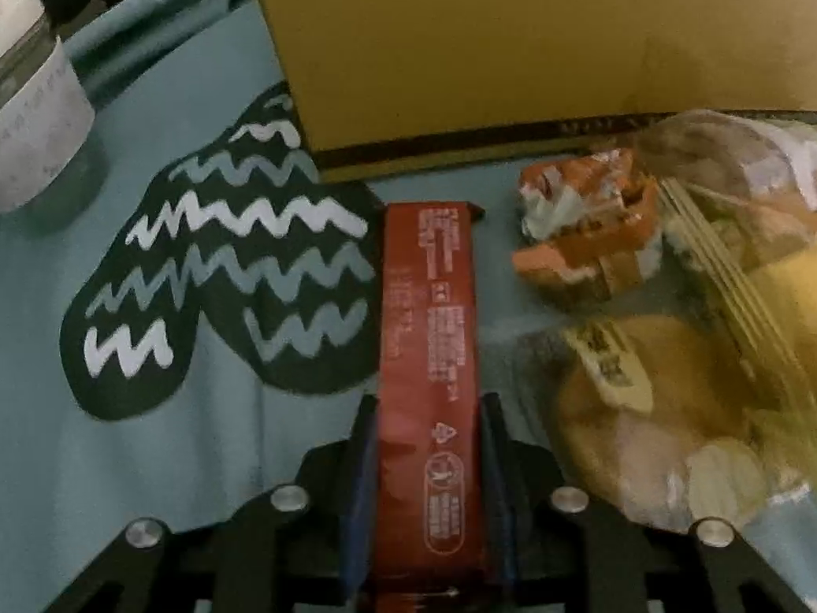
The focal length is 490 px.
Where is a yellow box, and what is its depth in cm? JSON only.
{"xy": [585, 21], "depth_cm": 12.6}
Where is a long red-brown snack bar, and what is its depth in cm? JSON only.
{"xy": [428, 352], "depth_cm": 12.5}
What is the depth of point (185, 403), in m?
0.136
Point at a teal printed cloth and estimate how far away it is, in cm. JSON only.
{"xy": [34, 494], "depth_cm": 11.9}
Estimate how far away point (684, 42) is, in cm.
13.2
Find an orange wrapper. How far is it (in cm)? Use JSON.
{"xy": [593, 234], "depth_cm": 12.6}
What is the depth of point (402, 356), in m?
0.124
